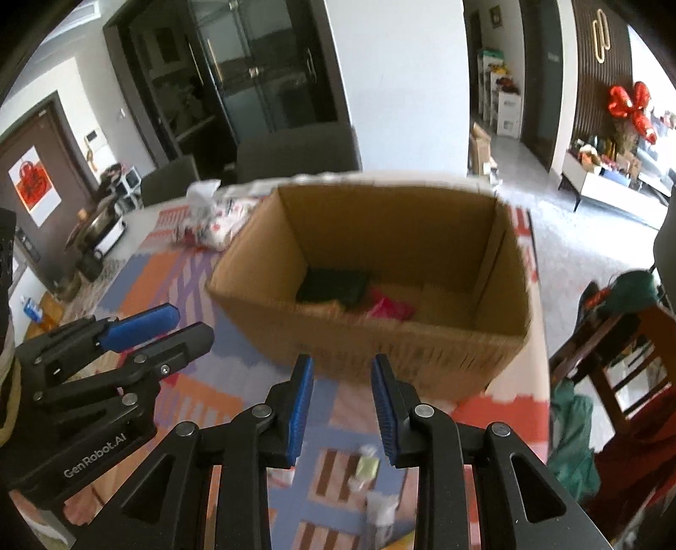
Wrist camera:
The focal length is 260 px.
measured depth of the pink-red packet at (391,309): 30.4 cm
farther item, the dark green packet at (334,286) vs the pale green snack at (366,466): the dark green packet
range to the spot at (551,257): 117.7 cm
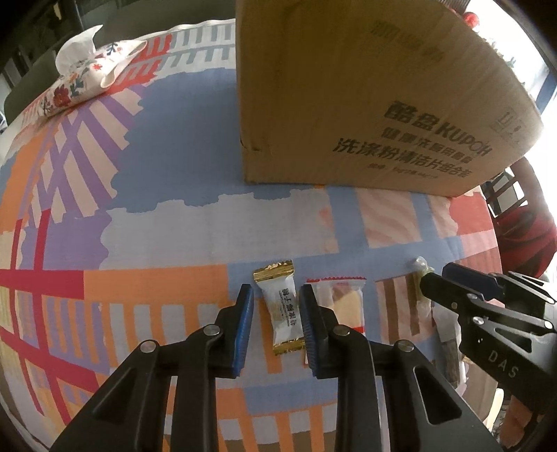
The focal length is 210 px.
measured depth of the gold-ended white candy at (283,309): 12.4 cm
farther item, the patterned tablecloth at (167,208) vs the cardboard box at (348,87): the patterned tablecloth
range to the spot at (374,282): 14.4 cm
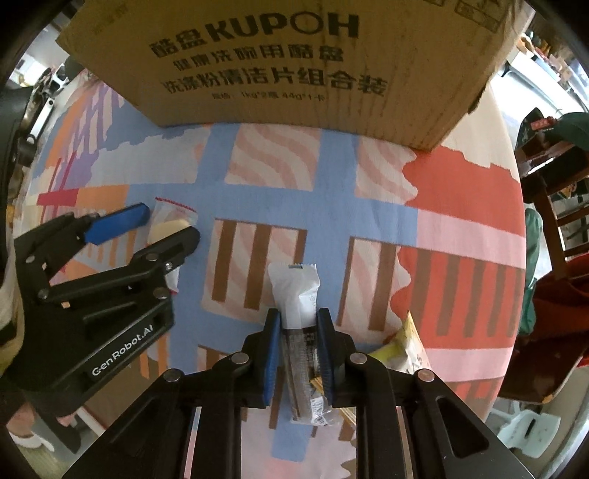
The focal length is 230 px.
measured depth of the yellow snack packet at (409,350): 10.0 cm
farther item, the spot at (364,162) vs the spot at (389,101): the spot at (364,162)
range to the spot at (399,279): 12.5 cm
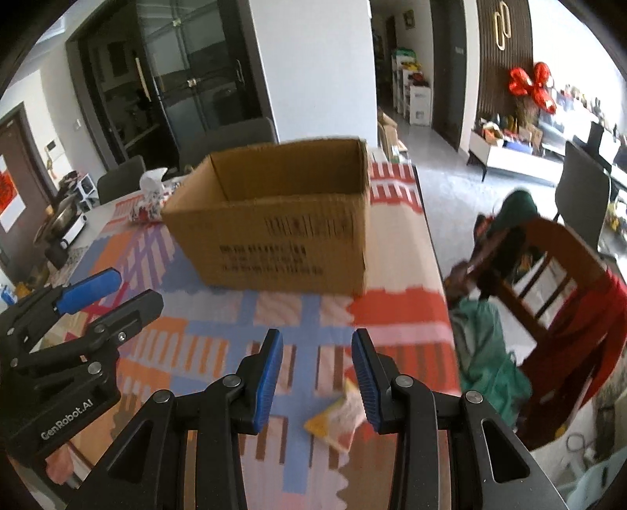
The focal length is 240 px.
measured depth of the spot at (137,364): 26.8 cm
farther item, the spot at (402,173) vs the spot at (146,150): the spot at (146,150)
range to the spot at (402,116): 309.2 cm
